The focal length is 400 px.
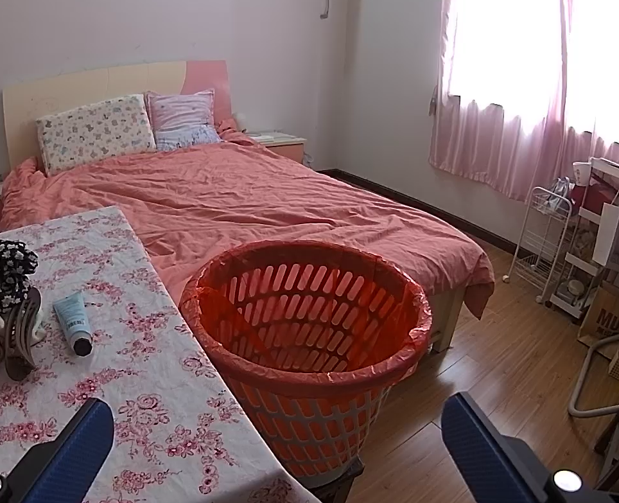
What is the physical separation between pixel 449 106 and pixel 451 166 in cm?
42.2

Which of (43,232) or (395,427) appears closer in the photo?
(43,232)

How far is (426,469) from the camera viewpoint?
992 millimetres

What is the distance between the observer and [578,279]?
71.38 inches

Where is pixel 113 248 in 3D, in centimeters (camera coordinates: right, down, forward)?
(-27.1, -0.8, 50.5)

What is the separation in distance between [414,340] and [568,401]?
1343 millimetres

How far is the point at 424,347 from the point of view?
1.266 feet

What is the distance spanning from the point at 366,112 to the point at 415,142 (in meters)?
0.532

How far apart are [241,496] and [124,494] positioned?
78 millimetres

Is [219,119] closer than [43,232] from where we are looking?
No

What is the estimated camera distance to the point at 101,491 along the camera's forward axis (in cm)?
19.5

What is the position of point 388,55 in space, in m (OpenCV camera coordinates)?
(0.647, -1.561, 2.841)

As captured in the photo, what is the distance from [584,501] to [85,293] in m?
0.465

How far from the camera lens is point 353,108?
10.662 ft

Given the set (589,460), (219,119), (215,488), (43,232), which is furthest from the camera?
(219,119)

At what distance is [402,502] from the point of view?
89.2 cm

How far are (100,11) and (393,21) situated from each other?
212.0 centimetres

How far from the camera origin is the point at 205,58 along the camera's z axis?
2.476 m

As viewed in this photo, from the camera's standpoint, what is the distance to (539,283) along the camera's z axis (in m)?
1.990

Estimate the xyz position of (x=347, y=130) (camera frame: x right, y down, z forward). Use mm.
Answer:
(343, -1066, 3363)

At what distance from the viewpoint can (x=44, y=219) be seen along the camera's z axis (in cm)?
125.3

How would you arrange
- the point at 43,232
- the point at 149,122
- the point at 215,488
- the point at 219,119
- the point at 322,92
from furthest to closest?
the point at 322,92, the point at 219,119, the point at 149,122, the point at 43,232, the point at 215,488

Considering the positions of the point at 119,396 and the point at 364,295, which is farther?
the point at 364,295
